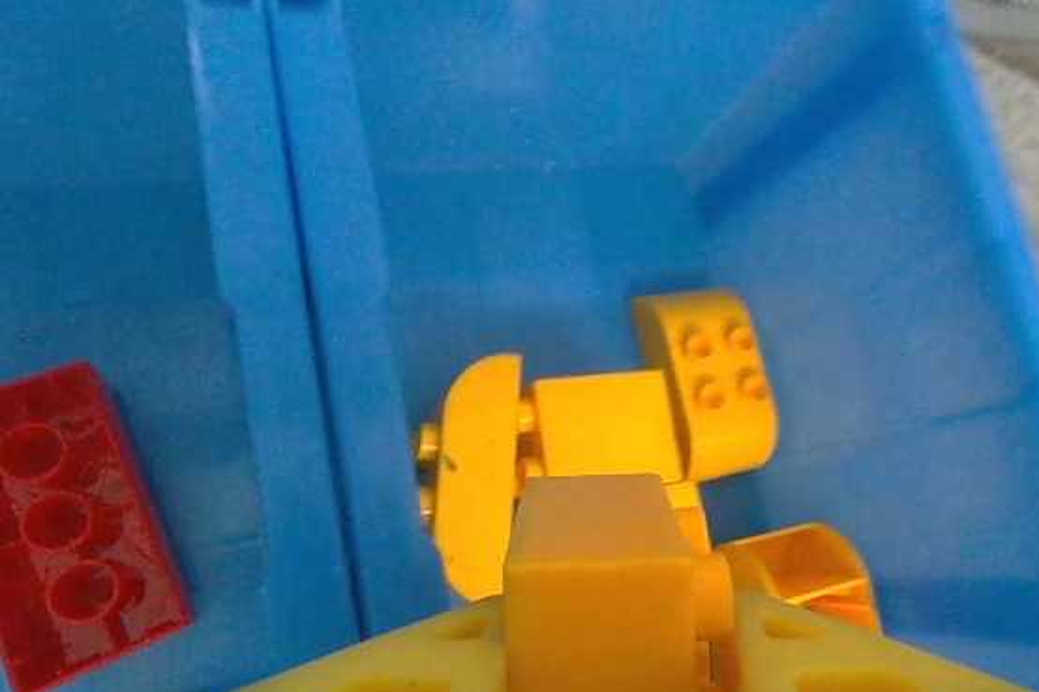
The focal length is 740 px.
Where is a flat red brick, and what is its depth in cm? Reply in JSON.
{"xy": [75, 526], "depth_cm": 16.1}
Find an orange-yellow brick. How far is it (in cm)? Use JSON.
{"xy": [597, 563], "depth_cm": 7.2}
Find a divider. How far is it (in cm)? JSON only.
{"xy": [319, 282], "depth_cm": 10.3}
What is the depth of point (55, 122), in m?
0.16
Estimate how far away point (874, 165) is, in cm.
19.0
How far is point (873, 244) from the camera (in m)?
0.20
